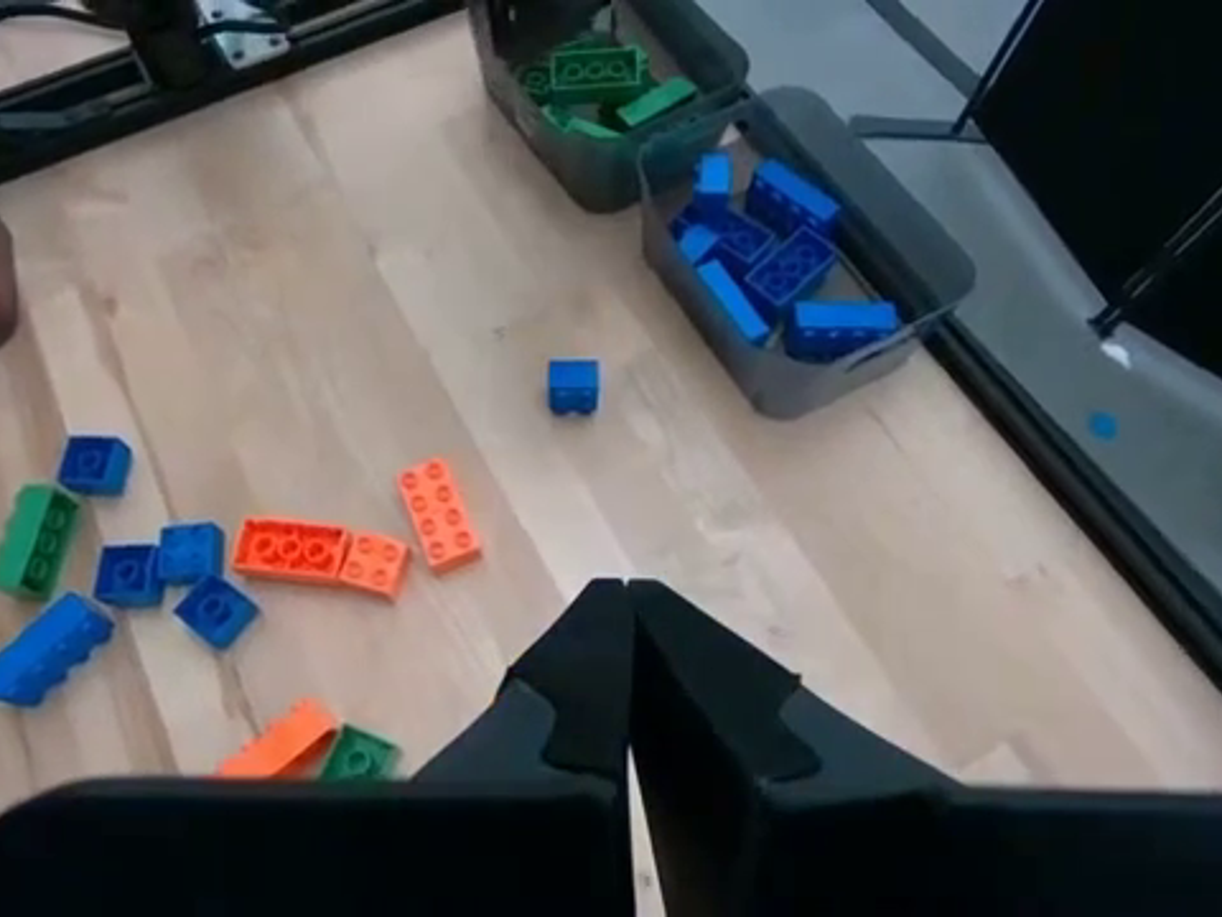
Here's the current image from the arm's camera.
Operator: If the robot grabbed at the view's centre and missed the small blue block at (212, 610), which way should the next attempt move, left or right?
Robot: left
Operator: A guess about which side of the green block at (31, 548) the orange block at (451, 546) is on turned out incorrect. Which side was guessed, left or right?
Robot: left
